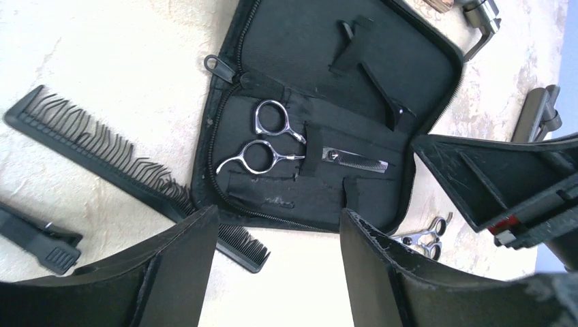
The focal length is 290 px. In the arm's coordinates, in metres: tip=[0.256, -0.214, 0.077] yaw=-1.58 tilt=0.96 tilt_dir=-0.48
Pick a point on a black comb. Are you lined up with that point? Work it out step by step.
Black comb: at (45, 117)
Where the gripper would land if lowered straight down: (234, 200)
Error right in the image ≈ -0.098 m
Error up in the image ≈ 0.047 m
Image right, in the arm's axes = (cos(yaw), sin(yaw)) = (cos(-1.58), sin(-1.58)) = (-0.009, -1.000)
Image up, in the arm's axes = (-sin(yaw), cos(yaw)) = (1.000, -0.009)
Move = error right × image right + error up × image up = -0.098 × (-0.009, -1.000) + 0.047 × (1.000, -0.009) = (0.048, 0.098) m
Goal = tip + move = (0.256, -0.214) + (0.048, 0.098) = (0.304, -0.116) m
Distance to move = √(0.048² + 0.098²) = 0.109 m
Lined up (within 0.02 m)? 0.109 ≥ 0.02, so no
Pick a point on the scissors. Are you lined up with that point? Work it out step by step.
Scissors: at (260, 129)
Where the gripper would land if lowered straight down: (234, 200)
Error right in the image ≈ 0.019 m
Error up in the image ≈ 0.047 m
Image right, in the arm's axes = (cos(yaw), sin(yaw)) = (cos(-1.58), sin(-1.58)) = (-0.009, -1.000)
Image up, in the arm's axes = (-sin(yaw), cos(yaw)) = (1.000, -0.009)
Move = error right × image right + error up × image up = 0.019 × (-0.009, -1.000) + 0.047 × (1.000, -0.009) = (0.047, -0.019) m
Goal = tip + move = (0.256, -0.214) + (0.047, -0.019) = (0.303, -0.233) m
Distance to move = √(0.047² + (-0.019)²) = 0.051 m
Lined up (within 0.02 m)? 0.051 ≥ 0.02, so no
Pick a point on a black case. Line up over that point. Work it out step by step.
Black case: at (294, 59)
Where the gripper would land if lowered straight down: (234, 200)
Error right in the image ≈ 0.037 m
Error up in the image ≈ 0.096 m
Image right, in the arm's axes = (cos(yaw), sin(yaw)) = (cos(-1.58), sin(-1.58)) = (-0.009, -1.000)
Image up, in the arm's axes = (-sin(yaw), cos(yaw)) = (1.000, -0.009)
Move = error right × image right + error up × image up = 0.037 × (-0.009, -1.000) + 0.096 × (1.000, -0.009) = (0.096, -0.038) m
Goal = tip + move = (0.256, -0.214) + (0.096, -0.038) = (0.352, -0.252) m
Distance to move = √(0.096² + (-0.038)²) = 0.103 m
Lined up to begin with (within 0.02 m)? 0.103 ≥ 0.02, so no
